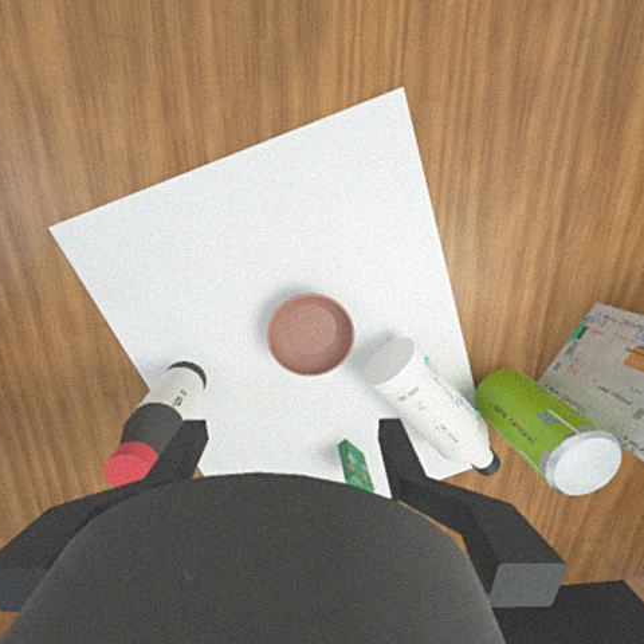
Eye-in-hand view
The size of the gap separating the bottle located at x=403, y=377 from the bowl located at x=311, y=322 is 2.7 cm.
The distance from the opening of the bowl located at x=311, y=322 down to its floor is 2.0 cm.
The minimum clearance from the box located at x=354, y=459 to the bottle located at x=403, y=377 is 7.1 cm.
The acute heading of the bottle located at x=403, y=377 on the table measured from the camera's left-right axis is 47°.
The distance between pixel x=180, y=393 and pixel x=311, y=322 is 13.9 cm.
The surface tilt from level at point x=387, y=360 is 90°.
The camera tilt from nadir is 19°.
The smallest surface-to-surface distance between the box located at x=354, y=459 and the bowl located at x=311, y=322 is 9.9 cm.
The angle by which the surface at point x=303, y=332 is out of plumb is 90°.
